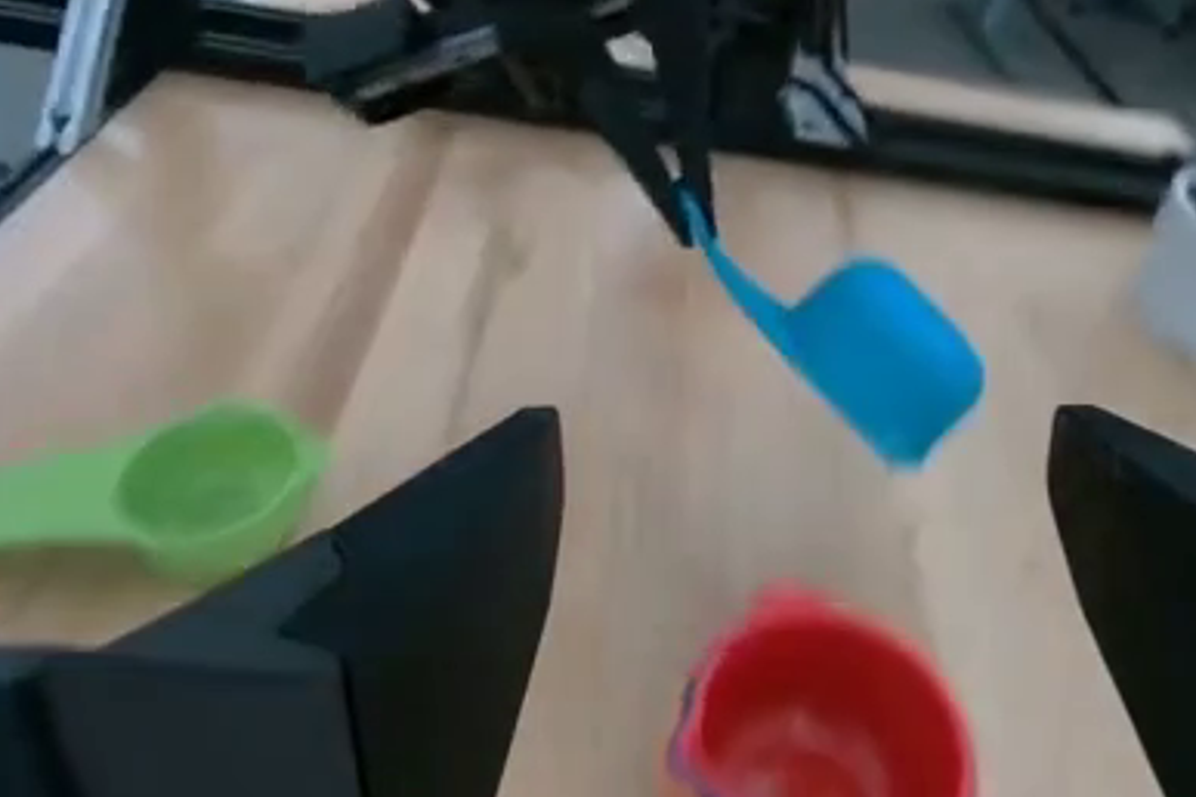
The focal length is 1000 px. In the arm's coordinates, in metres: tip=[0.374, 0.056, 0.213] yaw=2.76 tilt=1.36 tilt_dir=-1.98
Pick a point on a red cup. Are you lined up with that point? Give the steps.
Red cup: at (820, 736)
Spot straight below the gripper: below the picture
Offset right in the picture ≈ 0.054 m
Offset up in the picture ≈ 0.096 m
Picture right, in the arm's axes = (cos(yaw), sin(yaw)) = (cos(2.76), sin(2.76)) = (-0.928, 0.372)
Picture up, in the arm's axes = (-sin(yaw), cos(yaw)) = (-0.372, -0.928)
Move = offset right · picture right + offset up · picture up = 0.054 · (-0.928, 0.372) + 0.096 · (-0.372, -0.928) = (-0.086, -0.069) m
Target = tip + move = (0.374, 0.056) + (-0.086, -0.069) = (0.288, -0.013) m
Length of the move = √((-0.086)² + (-0.069)²) = 0.110 m
Lined up (within 0.02 m)? 0.110 ≥ 0.02, so no
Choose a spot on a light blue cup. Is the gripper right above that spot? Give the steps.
Light blue cup: at (863, 335)
Spot straight below the gripper: below the picture
Offset right in the picture ≈ 0.058 m
Offset up in the picture ≈ 0.184 m
Picture right, in the arm's axes = (cos(yaw), sin(yaw)) = (cos(2.76), sin(2.76)) = (-0.928, 0.372)
Picture up, in the arm's axes = (-sin(yaw), cos(yaw)) = (-0.372, -0.928)
Move = offset right · picture right + offset up · picture up = 0.058 · (-0.928, 0.372) + 0.184 · (-0.372, -0.928) = (-0.122, -0.149) m
Target = tip + move = (0.374, 0.056) + (-0.122, -0.149) = (0.252, -0.093) m
Length of the move = √((-0.122)² + (-0.149)²) = 0.193 m
Lined up (within 0.02 m)? 0.193 ≥ 0.02, so no
